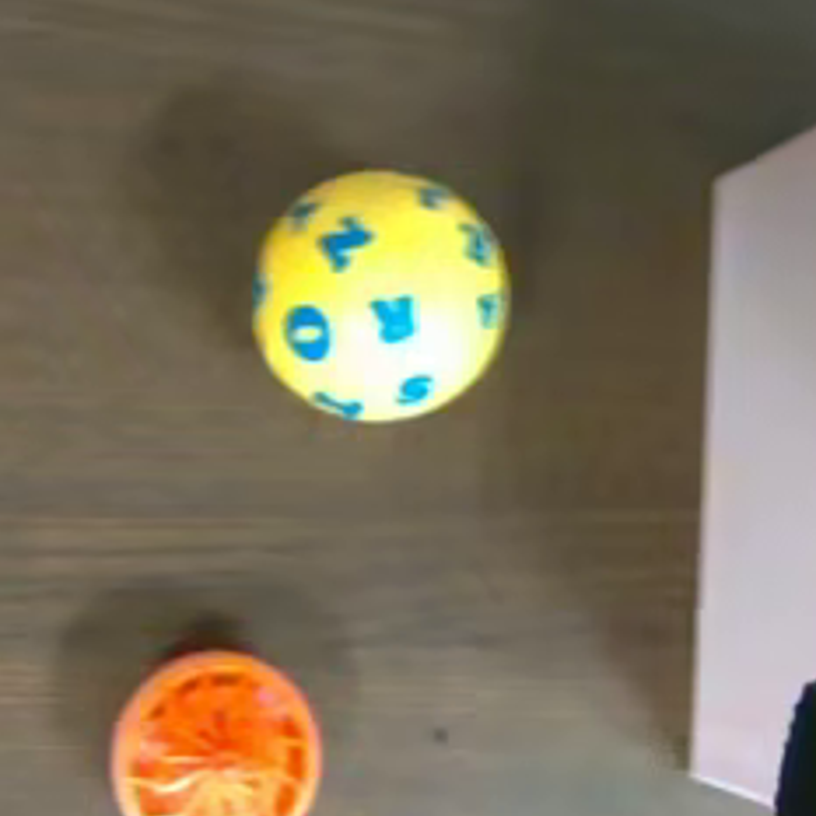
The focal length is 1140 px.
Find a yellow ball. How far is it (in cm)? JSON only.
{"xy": [379, 292], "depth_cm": 27.4}
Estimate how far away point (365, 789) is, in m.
0.314
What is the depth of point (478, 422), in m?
0.340
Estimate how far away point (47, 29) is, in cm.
33.7
